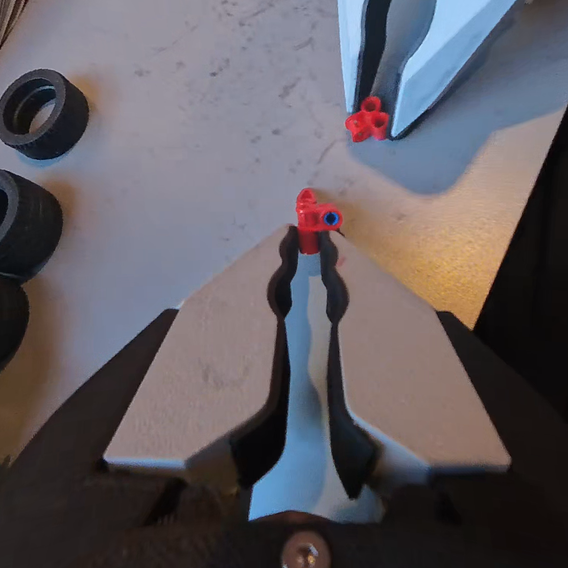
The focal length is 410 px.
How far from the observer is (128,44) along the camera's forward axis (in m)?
0.213

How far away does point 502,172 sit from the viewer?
0.140 m

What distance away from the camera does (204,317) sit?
0.311 ft

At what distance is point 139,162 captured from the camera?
193 millimetres

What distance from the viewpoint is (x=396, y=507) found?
0.058m

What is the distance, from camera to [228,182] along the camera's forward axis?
176mm

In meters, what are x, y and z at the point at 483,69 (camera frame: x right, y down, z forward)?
(0.078, -0.083, 0.151)

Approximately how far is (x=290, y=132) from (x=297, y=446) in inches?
4.84

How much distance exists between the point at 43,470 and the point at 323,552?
0.044m

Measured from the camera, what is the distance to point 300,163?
0.167m

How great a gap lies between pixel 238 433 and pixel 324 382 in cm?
7.9

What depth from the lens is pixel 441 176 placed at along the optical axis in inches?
5.80

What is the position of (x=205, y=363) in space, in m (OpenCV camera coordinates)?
(-0.015, 0.015, 0.083)

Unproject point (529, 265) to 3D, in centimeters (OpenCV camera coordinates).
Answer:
(13.2, -1.0, 21.0)

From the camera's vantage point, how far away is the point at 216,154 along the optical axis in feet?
0.593

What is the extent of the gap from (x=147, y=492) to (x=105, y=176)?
16.9cm
